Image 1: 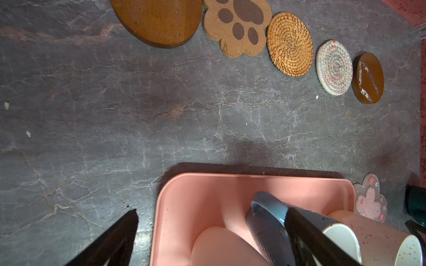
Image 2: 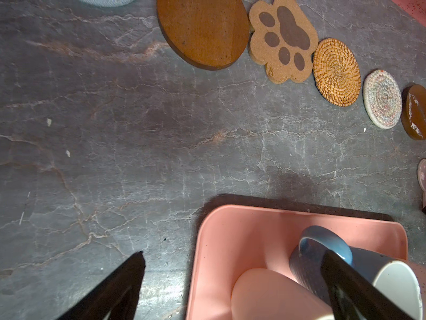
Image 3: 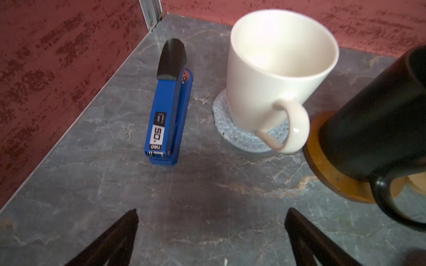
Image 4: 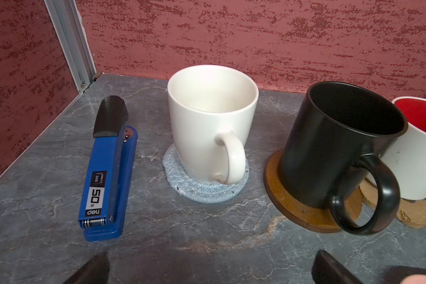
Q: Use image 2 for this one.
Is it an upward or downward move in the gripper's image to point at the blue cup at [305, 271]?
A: Down.
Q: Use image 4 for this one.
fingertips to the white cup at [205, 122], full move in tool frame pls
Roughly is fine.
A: Left 0 centimetres / up 3 centimetres / forward 9 centimetres.
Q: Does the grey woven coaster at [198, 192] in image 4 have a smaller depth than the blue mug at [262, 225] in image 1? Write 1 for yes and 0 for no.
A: 0
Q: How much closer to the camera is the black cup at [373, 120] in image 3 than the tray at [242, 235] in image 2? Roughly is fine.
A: 9 centimetres.
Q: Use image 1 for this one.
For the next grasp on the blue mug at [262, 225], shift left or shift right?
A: Right.
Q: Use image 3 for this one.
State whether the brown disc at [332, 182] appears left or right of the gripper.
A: Right.
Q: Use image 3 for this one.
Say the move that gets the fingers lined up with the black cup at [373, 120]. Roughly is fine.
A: Right 14 centimetres / up 4 centimetres.
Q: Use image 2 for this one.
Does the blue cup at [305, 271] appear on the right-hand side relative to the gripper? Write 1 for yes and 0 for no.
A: 1
